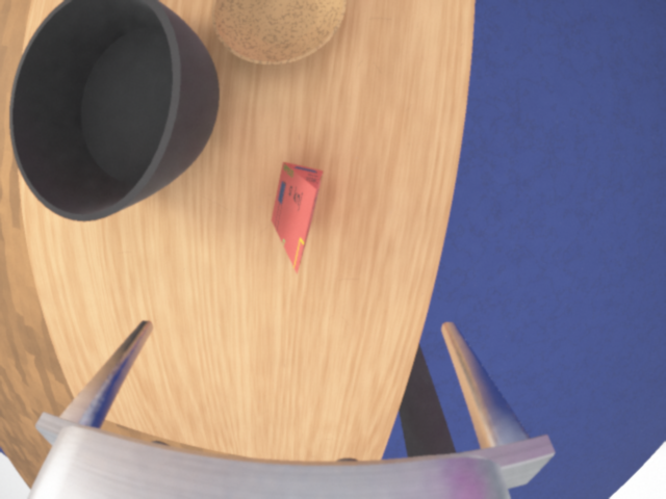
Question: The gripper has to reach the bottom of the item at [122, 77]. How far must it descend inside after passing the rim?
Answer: About 6.7 centimetres.

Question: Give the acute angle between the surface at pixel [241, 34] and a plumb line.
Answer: About 53°.

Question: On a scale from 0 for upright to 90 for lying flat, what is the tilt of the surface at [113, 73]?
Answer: About 90°.

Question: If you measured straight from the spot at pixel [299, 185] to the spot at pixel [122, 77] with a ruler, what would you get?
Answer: About 16.1 centimetres.

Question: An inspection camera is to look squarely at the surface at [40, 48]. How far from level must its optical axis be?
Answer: About 1°.

